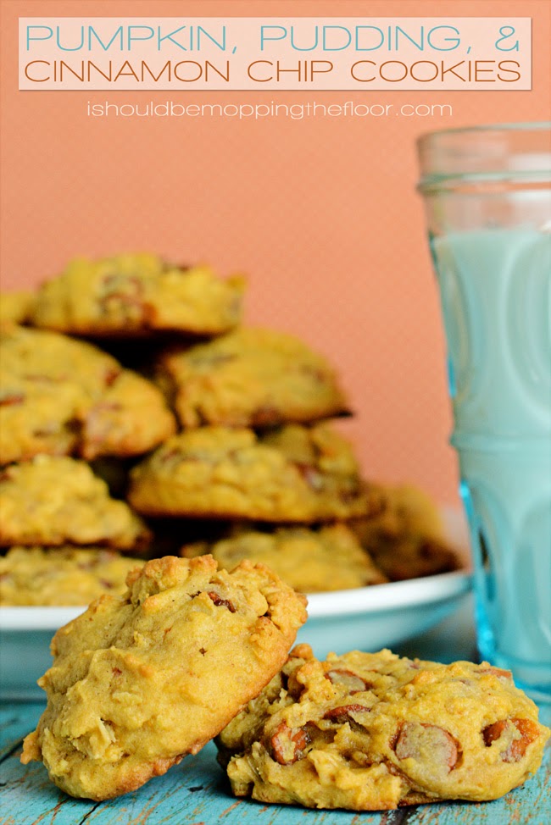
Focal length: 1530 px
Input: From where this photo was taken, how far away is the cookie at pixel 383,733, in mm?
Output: 295
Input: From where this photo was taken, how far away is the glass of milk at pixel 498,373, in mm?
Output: 382
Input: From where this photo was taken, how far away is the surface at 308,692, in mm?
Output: 305
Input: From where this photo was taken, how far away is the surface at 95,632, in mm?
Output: 314
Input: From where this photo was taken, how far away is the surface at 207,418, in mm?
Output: 427
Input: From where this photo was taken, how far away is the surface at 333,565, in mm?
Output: 413
